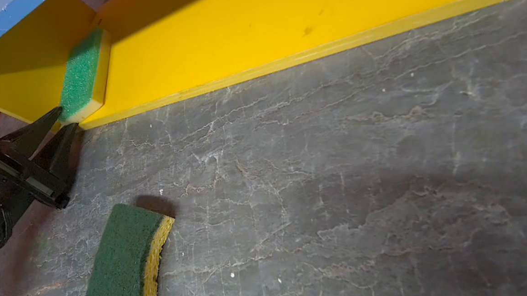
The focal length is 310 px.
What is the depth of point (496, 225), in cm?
15.1
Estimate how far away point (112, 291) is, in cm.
25.3
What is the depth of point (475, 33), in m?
0.182
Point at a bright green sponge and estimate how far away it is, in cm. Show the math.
Location: (84, 83)
Edges: (79, 122), (91, 33)
Size in the image = √((91 - 79)² + (122 - 33)²) = 90 px
Actual size ≈ 11.6 cm
Distance from the camera = focal length × actual size / size in the image = 310 × 11.6 / 90 = 40.0 cm
